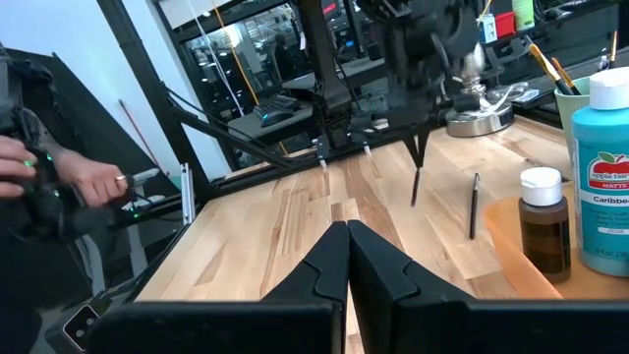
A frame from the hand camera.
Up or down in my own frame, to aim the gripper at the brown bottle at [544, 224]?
down
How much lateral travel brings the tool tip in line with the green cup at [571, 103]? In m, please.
0.275 metres right
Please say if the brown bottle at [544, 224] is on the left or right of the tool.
right
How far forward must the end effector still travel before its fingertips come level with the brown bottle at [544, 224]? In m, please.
approx. 0.124 metres
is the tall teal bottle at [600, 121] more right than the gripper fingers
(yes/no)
yes
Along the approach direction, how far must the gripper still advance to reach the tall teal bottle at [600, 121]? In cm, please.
approx. 12.3 centimetres
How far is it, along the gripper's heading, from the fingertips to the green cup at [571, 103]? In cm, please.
approx. 27.2 centimetres
